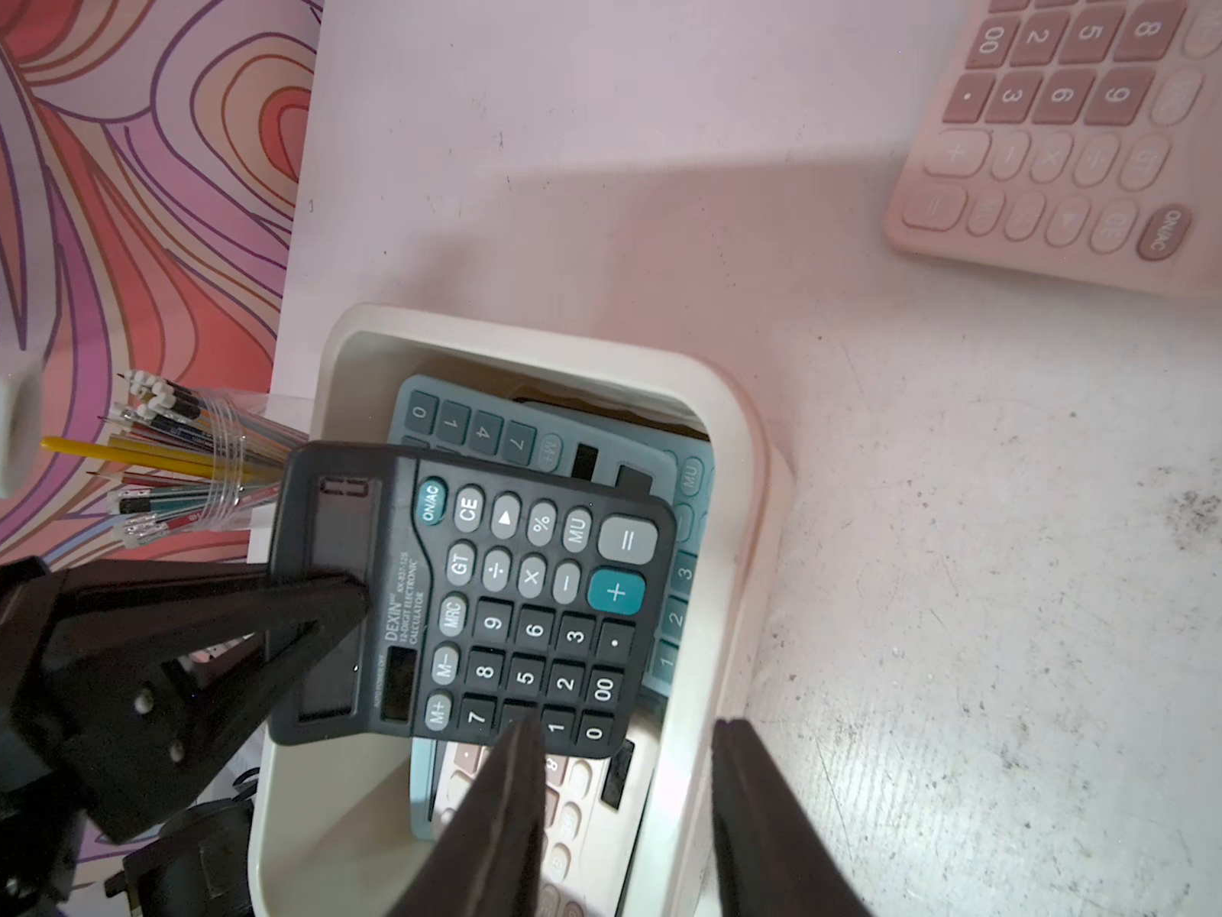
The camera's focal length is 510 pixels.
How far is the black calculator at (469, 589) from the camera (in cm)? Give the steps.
True size ≈ 10.8 cm
Edge pixels: (463, 741), (476, 459)
Size in the image = √((476 - 463)² + (741 - 459)²) = 282 px
Distance = focal length × true size / size in the image = 510 × 10.8 / 282 = 19.5 cm
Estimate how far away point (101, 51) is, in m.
0.450
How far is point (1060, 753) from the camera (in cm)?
21.0
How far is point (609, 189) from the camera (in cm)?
33.9
